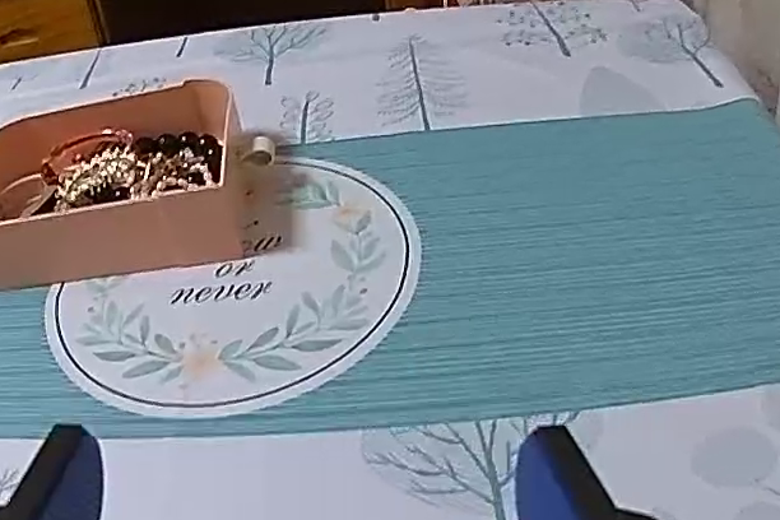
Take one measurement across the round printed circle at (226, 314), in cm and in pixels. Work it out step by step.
Actual size ≈ 19.5 cm
Edges: (88, 393), (408, 213)
Size in pixels = sqrt((408 - 88)^2 + (393 - 213)^2) = 367 px
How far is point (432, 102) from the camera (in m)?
0.520
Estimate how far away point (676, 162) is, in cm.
42.5
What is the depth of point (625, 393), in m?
0.308
